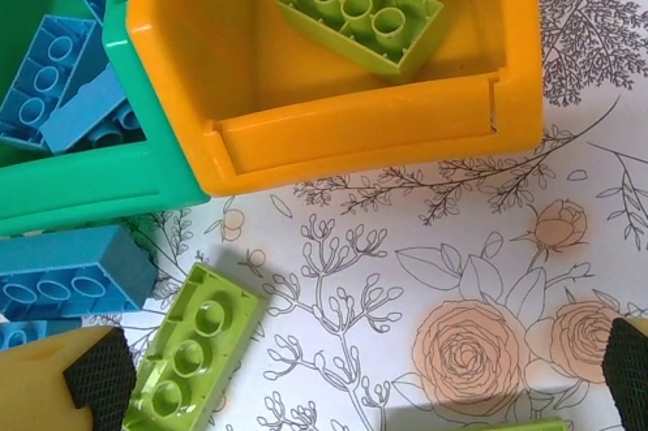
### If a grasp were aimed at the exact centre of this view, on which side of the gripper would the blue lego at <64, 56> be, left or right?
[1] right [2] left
2

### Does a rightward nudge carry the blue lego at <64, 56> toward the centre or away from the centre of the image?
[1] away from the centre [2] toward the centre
2

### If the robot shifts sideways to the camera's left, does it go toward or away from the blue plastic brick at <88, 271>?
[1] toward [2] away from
1

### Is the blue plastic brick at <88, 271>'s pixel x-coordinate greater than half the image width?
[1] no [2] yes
1

